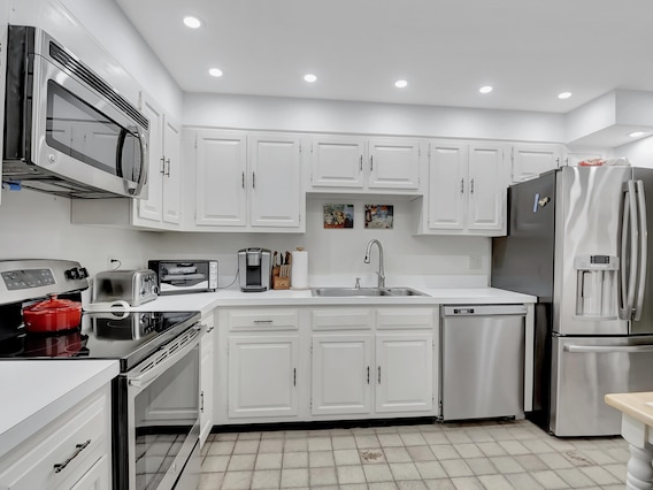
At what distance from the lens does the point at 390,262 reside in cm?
323

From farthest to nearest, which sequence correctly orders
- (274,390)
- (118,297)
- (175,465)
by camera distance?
(274,390), (118,297), (175,465)

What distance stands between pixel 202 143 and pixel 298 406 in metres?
2.07

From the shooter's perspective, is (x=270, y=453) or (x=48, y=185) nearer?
(x=48, y=185)

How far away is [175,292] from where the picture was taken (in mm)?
2623

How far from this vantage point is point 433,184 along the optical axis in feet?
9.76

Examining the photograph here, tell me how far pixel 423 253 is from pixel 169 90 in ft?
7.94

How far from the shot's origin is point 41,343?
1332mm

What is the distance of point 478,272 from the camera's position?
3311 millimetres

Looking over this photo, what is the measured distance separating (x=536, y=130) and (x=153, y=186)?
3102mm

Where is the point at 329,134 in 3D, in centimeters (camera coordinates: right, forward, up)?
(2, 289, 89)

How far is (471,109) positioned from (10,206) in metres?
3.15

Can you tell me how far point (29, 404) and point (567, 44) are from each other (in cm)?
294

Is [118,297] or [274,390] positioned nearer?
[118,297]

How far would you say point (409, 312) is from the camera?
8.43 ft

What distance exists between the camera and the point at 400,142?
2.94 m

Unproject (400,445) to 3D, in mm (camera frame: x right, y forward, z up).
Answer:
(483, 2331, -1304)

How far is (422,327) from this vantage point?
258 cm

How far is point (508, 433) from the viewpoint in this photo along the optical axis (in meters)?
2.50

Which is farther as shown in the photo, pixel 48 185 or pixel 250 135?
pixel 250 135

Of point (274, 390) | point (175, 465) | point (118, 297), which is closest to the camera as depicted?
point (175, 465)

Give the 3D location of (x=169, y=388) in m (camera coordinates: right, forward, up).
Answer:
(-0.66, 1.54, -0.61)

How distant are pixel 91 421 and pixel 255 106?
245 cm
